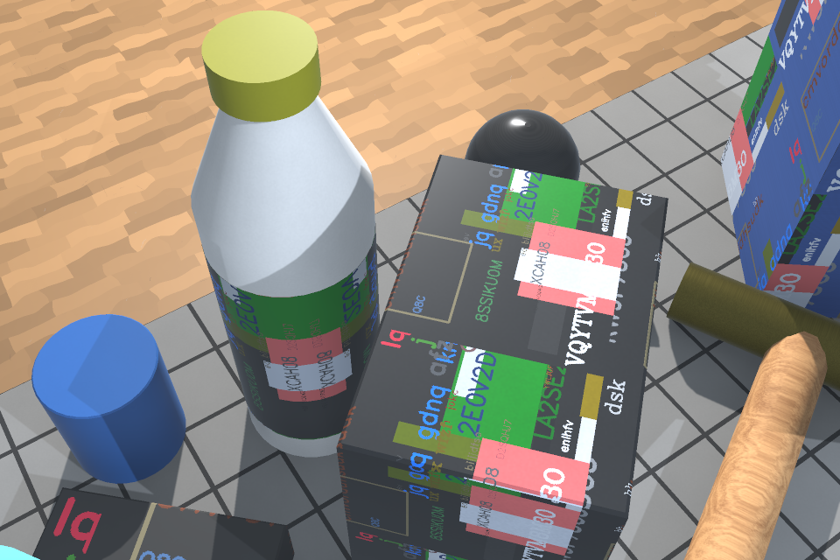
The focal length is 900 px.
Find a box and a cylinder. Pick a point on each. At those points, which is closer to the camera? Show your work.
Box: at (506, 373), depth ≈ 20.0 cm
Cylinder: at (110, 397), depth ≈ 31.4 cm
Depths: 20.0 < 31.4
Closer to the camera: box
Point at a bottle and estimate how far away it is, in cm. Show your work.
Location: (286, 232)
Edge pixels: (204, 256), (374, 209)
Size in the image = √((374 − 204)² + (256 − 209)²) = 176 px
Real size ≈ 5.4 cm
Depth = focal length × real size / size in the image = 900 × 5.4 / 176 = 27.6 cm
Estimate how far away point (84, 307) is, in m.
1.154
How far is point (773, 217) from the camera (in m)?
0.383
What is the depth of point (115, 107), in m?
1.387
